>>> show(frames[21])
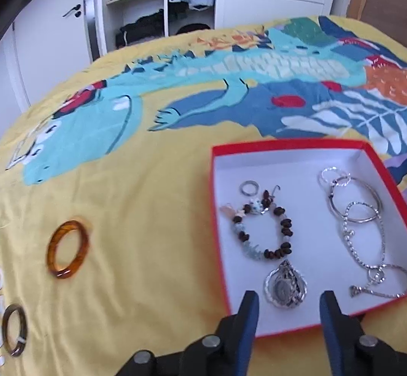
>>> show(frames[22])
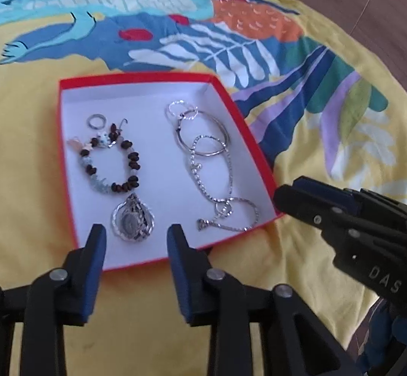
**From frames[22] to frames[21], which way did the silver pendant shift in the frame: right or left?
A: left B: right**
B

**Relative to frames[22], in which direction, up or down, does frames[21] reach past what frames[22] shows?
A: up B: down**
A

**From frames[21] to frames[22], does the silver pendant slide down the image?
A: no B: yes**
A

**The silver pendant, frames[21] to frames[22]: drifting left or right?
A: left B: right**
A

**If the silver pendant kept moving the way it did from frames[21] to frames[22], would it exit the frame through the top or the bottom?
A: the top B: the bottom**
A

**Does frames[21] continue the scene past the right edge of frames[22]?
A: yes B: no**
B

